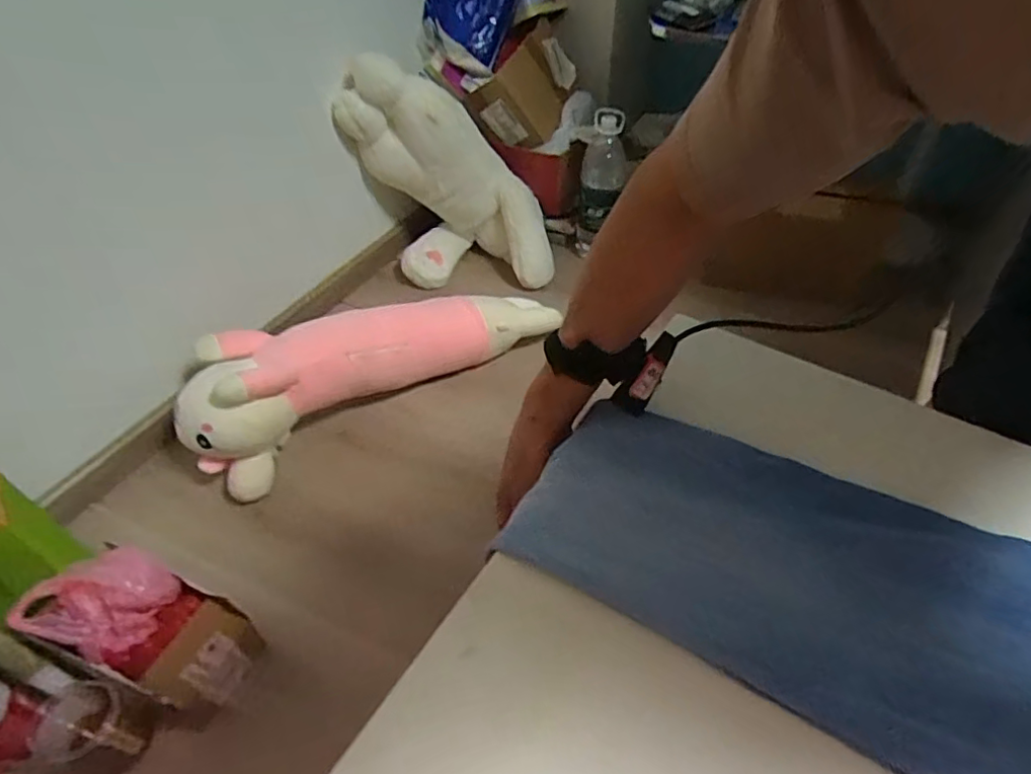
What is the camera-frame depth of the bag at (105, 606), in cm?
70.2
